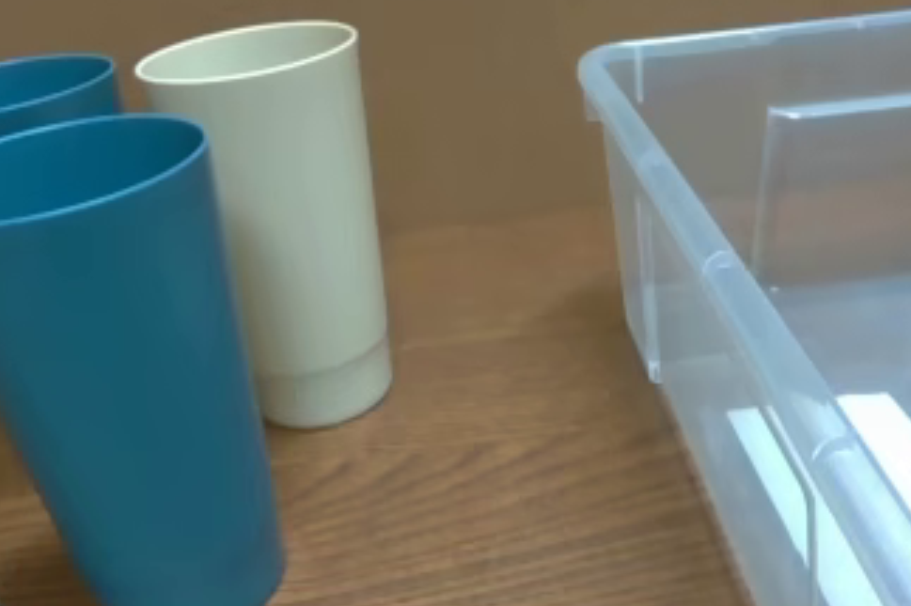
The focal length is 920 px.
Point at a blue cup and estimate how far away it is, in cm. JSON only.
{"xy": [63, 229], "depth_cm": 23.2}
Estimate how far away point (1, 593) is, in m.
0.353
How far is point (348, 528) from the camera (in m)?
0.365
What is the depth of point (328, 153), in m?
0.362
